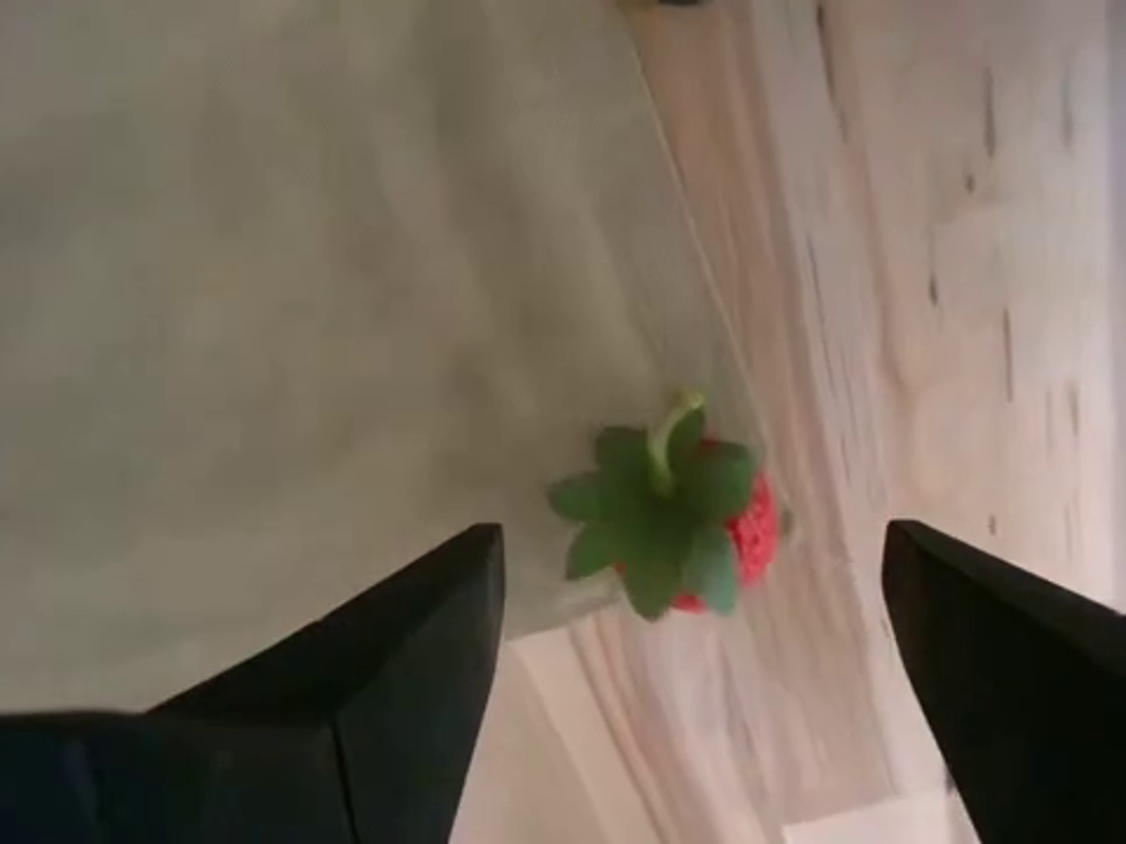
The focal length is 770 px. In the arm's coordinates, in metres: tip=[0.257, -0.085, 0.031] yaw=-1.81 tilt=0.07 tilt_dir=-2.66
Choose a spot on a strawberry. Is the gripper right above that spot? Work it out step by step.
Strawberry: at (672, 507)
Where the gripper would land: (681, 470)
Gap right in the image ≈ -0.001 m
Gap up in the image ≈ -0.007 m
Image right, in the arm's axes = (cos(yaw), sin(yaw)) = (cos(-1.81), sin(-1.81)) = (-0.237, -0.972)
Image up, in the arm's axes = (-sin(yaw), cos(yaw)) = (0.972, -0.237)
Move = gap right × image right + gap up × image up = -0.001 × (-0.237, -0.972) + (-0.007) × (0.972, -0.237) = (-0.007, 0.003) m
New position = tip + move = (0.257, -0.085) + (-0.007, 0.003) = (0.250, -0.082) m
Distance to move = √((-0.007)² + 0.003²) = 0.008 m
Lined up (within 0.02 m)? 0.008 < 0.02, so yes
